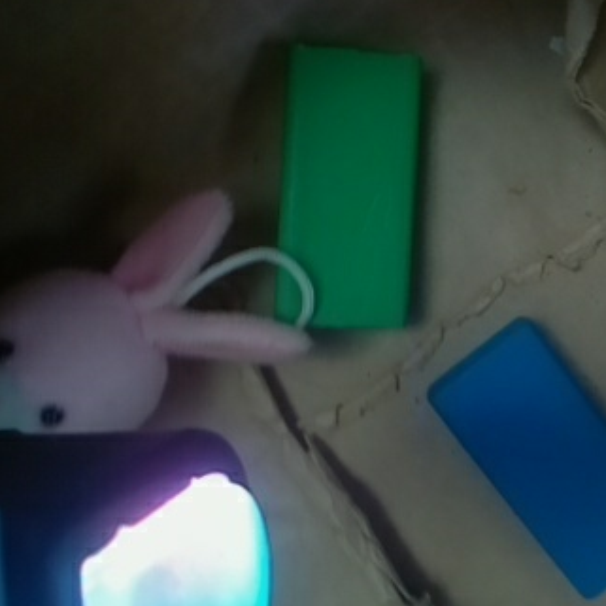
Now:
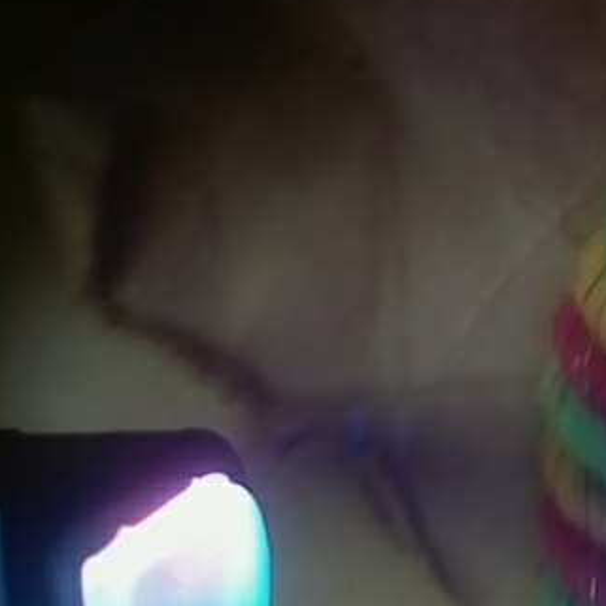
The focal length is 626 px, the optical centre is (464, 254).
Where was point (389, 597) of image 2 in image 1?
out of view
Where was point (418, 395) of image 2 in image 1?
out of view
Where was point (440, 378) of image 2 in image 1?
out of view
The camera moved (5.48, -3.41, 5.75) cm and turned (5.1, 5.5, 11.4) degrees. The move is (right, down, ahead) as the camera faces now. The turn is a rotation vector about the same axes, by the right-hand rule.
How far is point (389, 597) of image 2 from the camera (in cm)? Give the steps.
In image 1: out of view, so can't triangulate
Depth ~ 9.9 cm
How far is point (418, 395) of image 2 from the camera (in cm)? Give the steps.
In image 1: out of view, so can't triangulate
Depth ~ 10.3 cm
